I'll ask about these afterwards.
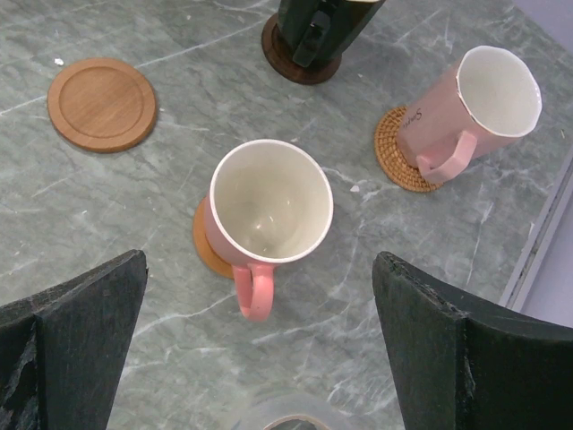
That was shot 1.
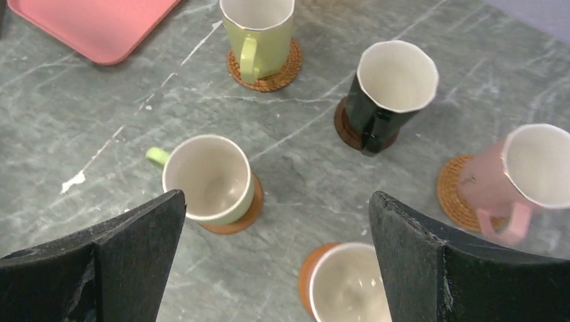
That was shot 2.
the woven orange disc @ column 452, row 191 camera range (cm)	39.5
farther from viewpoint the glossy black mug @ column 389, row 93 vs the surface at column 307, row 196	surface at column 307, row 196
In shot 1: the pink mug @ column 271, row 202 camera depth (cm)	32.6
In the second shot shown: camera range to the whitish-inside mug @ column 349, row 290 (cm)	35.4
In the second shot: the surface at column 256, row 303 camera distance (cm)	35.9
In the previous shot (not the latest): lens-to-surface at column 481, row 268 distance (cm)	41.7
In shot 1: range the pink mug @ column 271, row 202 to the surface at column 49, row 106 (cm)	20.4
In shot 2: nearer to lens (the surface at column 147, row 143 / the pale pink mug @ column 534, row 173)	pale pink mug @ column 534, row 173
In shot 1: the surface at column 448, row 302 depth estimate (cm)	9.2
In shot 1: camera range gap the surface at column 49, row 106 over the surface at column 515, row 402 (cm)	25.5
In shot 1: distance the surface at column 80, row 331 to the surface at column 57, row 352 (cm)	1.1
